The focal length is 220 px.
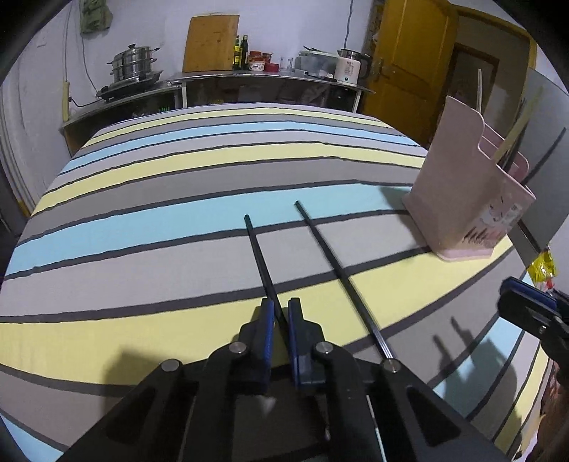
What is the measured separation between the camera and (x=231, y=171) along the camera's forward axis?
0.220 meters

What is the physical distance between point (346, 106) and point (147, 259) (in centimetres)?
157.6

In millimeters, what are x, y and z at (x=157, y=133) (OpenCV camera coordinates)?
(-212, -196, 288)

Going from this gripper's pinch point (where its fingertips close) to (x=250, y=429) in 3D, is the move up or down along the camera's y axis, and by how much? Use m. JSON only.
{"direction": "down", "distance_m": 0.059}

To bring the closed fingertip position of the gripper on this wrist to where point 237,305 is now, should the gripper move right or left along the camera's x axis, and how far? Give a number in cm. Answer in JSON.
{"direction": "left", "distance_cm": 2.8}

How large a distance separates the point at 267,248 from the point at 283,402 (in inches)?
4.10

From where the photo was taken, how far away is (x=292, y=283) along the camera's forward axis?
0.471ft

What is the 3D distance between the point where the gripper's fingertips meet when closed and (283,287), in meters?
0.014

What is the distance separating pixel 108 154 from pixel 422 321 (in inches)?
17.38

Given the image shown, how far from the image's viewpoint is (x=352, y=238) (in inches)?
6.94

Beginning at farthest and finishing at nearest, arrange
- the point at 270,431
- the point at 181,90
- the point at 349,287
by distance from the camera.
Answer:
the point at 181,90 > the point at 349,287 > the point at 270,431

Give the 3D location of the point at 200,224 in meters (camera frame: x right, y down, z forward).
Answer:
(-0.066, -0.019, 0.166)

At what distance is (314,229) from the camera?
178 millimetres

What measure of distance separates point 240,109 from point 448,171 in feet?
1.307

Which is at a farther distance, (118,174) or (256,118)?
(256,118)

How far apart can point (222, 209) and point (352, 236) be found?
11.3 cm

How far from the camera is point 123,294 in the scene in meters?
0.120

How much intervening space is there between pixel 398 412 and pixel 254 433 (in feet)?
0.259

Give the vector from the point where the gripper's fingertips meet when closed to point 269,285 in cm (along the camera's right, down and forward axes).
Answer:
(-0.8, -1.1, 1.0)

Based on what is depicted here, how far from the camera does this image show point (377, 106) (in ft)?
3.955

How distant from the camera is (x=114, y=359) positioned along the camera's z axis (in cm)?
9.1

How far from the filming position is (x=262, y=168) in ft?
0.751

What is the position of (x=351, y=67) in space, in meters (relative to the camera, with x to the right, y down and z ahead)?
(0.395, -1.034, 0.882)

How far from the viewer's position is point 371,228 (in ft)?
0.616

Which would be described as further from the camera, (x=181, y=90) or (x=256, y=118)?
(x=181, y=90)

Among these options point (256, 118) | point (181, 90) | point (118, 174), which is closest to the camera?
point (118, 174)

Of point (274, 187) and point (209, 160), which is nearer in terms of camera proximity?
point (274, 187)
